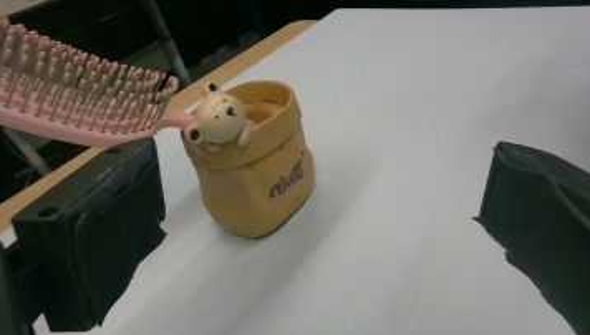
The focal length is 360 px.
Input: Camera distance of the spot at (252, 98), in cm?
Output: 26.1
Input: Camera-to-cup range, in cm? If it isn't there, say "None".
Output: 21.4
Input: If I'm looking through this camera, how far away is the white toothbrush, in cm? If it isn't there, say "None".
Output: None
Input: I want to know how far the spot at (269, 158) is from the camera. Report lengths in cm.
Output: 21.7
